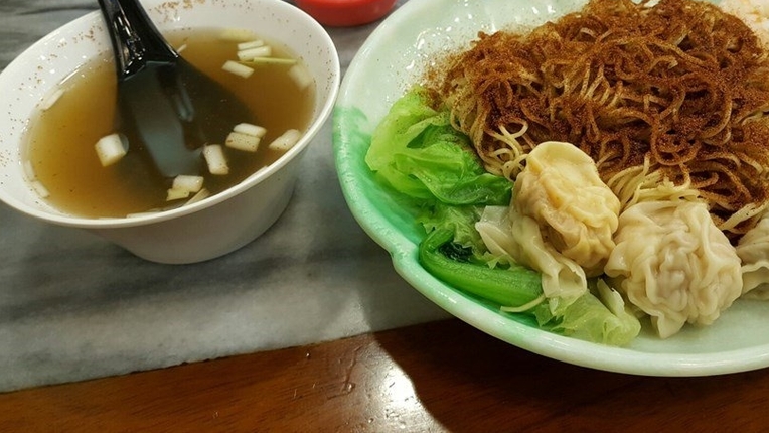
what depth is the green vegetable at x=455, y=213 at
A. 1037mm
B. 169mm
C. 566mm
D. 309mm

D. 309mm

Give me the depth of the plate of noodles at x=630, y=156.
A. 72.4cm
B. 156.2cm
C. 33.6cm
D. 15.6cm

C. 33.6cm

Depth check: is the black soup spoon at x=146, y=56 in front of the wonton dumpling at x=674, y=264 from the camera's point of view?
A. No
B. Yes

A. No

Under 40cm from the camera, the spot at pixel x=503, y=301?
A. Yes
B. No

A. Yes

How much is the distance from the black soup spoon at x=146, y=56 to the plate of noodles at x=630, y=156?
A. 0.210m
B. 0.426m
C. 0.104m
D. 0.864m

A. 0.210m

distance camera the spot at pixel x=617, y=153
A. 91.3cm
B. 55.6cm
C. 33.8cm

C. 33.8cm

